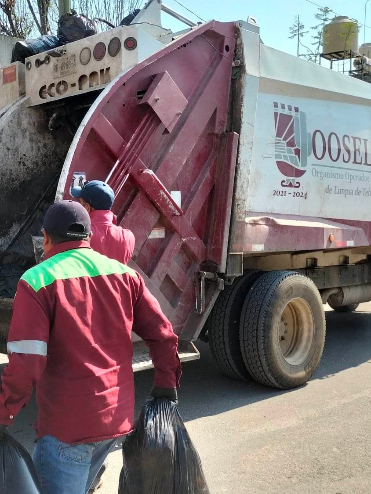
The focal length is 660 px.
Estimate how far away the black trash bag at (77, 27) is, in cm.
544.5
